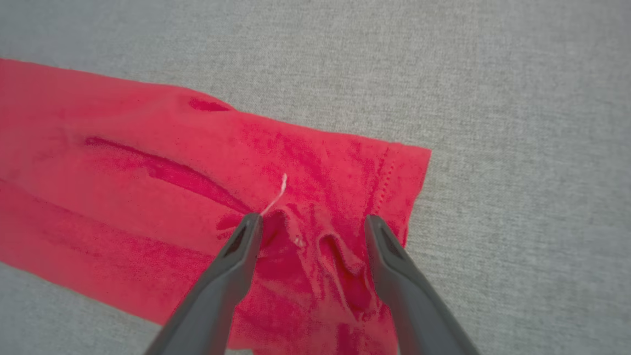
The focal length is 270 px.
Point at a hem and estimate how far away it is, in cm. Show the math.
Pixel: (391, 181)
Opposite edges: (377, 187), (416, 198)
Size in the image = sqrt((416 - 377)^2 + (198 - 187)^2) = 41 px
Physical size ≈ 1.8 cm
Depth = focal length * physical size / size in the image = 270 * 1.8 / 41 = 11.9 cm
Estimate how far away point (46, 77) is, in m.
0.195
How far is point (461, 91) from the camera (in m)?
0.135
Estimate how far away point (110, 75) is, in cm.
19.3
